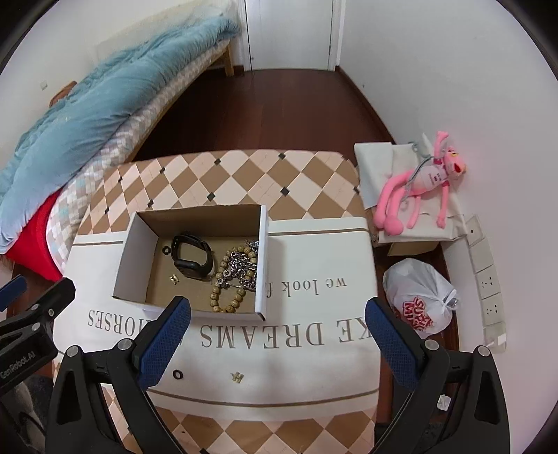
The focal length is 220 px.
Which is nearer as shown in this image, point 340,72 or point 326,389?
point 326,389

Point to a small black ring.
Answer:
(166, 250)

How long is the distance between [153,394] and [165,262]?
0.195m

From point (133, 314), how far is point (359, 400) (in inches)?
12.84

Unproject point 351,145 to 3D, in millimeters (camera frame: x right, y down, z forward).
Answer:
(414, -519, 1081)

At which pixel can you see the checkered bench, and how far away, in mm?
(243,174), 359 mm

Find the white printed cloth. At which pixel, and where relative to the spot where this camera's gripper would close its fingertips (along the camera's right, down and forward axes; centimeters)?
[314, 356], offset (4.2, 10.3, 9.6)

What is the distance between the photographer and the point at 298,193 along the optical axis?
0.336 metres

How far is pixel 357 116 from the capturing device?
123.7 centimetres

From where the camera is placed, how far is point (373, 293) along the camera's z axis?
0.849ft

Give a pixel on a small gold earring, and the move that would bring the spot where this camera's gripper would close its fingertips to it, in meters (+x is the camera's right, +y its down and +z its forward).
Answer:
(173, 278), offset (-0.146, 0.020, 0.142)

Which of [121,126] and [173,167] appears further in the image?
[121,126]

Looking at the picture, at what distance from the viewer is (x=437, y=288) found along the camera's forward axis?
0.513m

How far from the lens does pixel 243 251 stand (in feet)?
0.932

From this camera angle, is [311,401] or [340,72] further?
[340,72]

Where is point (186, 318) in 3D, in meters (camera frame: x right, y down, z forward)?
(-0.046, 0.041, 0.096)

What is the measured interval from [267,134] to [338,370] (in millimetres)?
1183

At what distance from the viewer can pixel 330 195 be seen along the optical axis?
33.3cm

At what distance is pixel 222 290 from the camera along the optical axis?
264mm

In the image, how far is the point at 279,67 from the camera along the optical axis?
171.7 centimetres

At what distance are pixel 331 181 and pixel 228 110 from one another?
1.299 metres

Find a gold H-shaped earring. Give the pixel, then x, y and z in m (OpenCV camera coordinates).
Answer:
[238, 376], at (-0.046, 0.165, 0.214)
